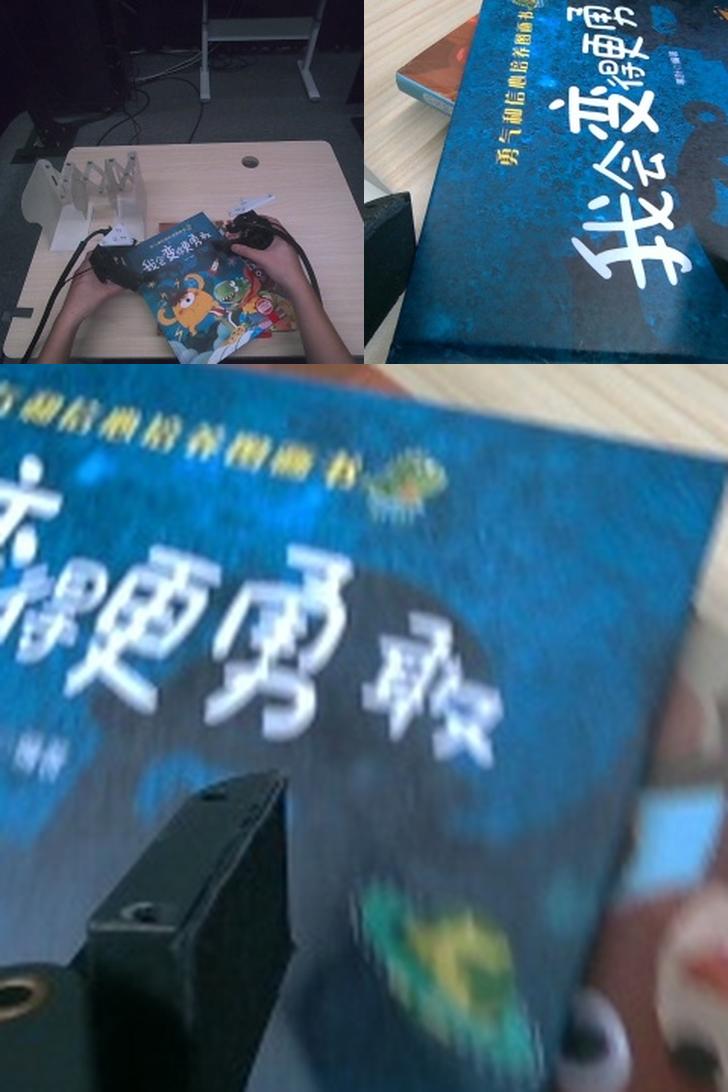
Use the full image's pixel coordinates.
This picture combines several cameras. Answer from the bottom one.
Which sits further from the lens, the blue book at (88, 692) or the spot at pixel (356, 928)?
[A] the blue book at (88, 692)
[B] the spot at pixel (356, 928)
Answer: A
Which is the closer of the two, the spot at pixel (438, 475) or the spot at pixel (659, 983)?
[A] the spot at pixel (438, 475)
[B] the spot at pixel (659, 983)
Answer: B
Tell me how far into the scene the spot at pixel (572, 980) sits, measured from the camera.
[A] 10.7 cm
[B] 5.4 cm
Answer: A
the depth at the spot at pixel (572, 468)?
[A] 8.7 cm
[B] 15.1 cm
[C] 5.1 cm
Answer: B
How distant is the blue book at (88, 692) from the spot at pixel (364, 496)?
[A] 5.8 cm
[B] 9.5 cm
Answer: A
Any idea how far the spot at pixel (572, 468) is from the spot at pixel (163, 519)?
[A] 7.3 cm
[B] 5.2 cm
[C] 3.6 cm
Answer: A
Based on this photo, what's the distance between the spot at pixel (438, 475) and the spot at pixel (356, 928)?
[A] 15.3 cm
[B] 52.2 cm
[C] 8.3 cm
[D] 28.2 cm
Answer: C
